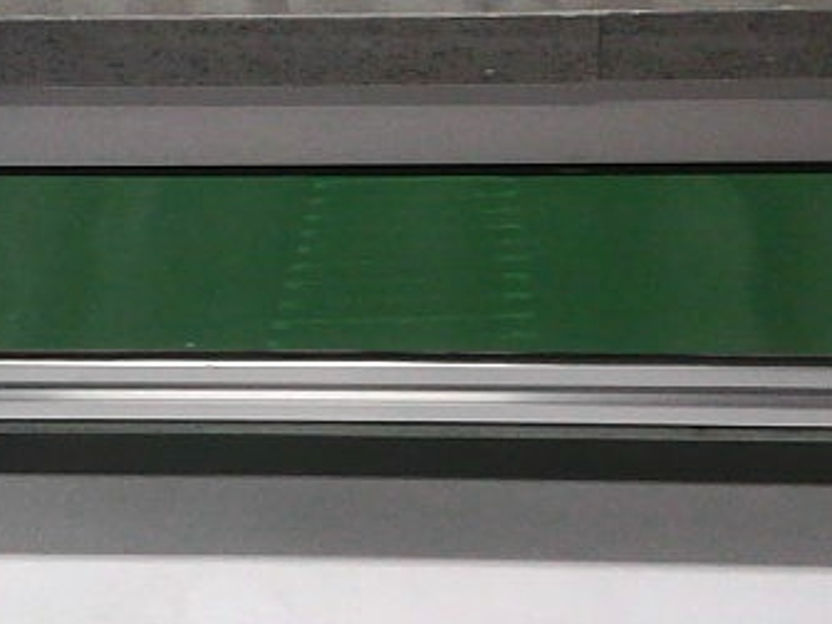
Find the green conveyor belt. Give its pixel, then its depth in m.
(667, 263), 0.405 m
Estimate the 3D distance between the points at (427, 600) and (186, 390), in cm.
9.5
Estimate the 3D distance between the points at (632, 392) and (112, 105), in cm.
42.3
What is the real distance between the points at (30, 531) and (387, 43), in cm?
35.2
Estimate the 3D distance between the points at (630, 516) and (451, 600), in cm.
7.0
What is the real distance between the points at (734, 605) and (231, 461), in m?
0.175
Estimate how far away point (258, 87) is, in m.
0.682
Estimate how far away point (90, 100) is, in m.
0.687
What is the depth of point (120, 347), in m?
0.362
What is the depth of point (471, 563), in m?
0.375
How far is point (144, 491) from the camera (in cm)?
41.3
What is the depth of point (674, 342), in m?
0.354
